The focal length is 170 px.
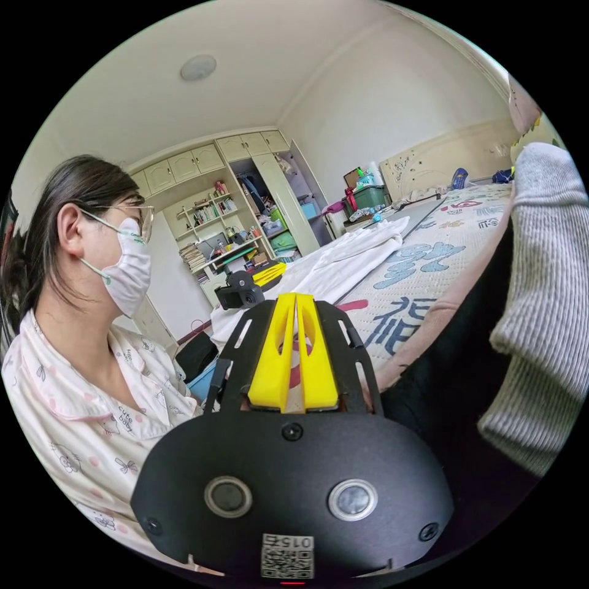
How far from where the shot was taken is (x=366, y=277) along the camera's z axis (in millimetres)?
360

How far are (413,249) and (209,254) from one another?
3.56 metres

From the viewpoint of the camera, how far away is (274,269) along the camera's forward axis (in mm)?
619

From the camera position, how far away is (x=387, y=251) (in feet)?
1.22

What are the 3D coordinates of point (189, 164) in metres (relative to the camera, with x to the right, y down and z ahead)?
(-2.088, -2.637, 2.437)

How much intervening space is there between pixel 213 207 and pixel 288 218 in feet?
5.57

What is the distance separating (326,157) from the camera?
2822 millimetres

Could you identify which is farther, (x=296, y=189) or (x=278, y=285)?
(x=296, y=189)

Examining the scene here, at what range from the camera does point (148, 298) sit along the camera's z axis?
293.9 cm

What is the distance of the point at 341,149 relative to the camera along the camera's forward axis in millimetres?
2480

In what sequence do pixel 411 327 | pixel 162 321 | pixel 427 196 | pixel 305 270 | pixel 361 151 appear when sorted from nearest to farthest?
pixel 411 327, pixel 305 270, pixel 427 196, pixel 361 151, pixel 162 321

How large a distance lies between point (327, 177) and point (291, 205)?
3.266ft

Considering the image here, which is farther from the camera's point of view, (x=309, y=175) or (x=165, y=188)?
(x=309, y=175)

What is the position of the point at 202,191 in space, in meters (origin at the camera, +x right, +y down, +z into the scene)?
(-2.130, -2.458, 3.210)

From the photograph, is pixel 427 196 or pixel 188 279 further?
pixel 188 279

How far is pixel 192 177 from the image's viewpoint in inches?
99.37

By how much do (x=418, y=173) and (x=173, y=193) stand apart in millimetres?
4330

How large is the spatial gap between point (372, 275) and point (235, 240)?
3.47 m

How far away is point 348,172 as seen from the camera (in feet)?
8.88

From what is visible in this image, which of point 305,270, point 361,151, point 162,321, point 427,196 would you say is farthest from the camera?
point 162,321

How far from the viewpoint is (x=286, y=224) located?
3.44 meters

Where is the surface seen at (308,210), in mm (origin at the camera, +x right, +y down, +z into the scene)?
(348, -2089, 3808)

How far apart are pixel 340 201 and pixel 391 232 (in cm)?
298.2
